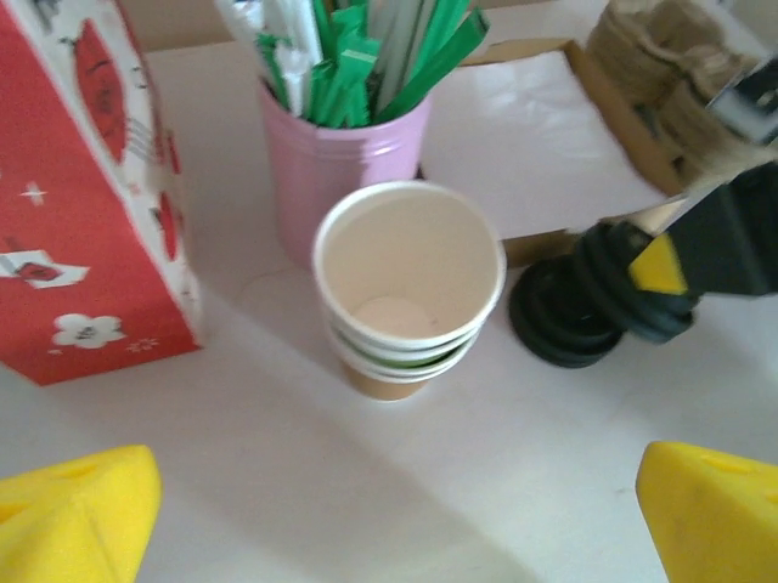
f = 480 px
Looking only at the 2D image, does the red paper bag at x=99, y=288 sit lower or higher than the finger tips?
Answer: Higher.
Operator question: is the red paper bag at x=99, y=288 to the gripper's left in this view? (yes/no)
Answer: Yes.
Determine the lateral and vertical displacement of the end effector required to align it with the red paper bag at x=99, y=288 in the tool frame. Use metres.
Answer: Left 0.154 metres; down 0.034 metres.
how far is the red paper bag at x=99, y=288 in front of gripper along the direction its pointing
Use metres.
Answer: About 0.153 metres.
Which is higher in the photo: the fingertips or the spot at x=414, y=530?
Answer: The fingertips.
